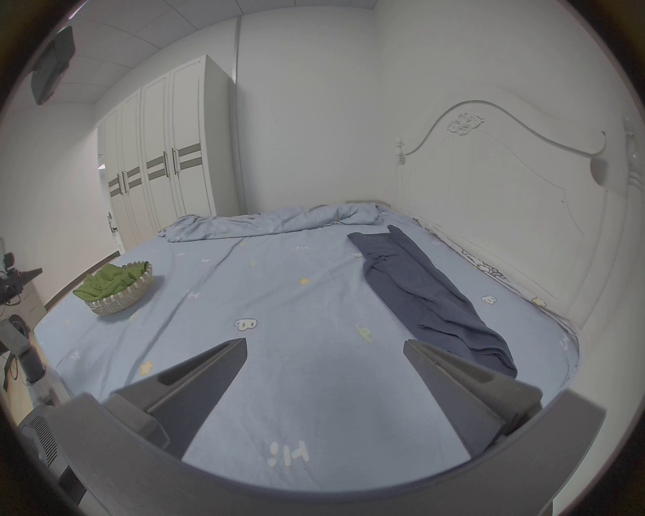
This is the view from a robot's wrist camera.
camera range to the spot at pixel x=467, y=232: 0.61 metres
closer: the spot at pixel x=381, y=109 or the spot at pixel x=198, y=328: the spot at pixel x=198, y=328
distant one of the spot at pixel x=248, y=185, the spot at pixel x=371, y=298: the spot at pixel x=248, y=185
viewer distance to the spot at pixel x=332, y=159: 1.65 metres
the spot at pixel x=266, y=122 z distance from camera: 1.45 metres
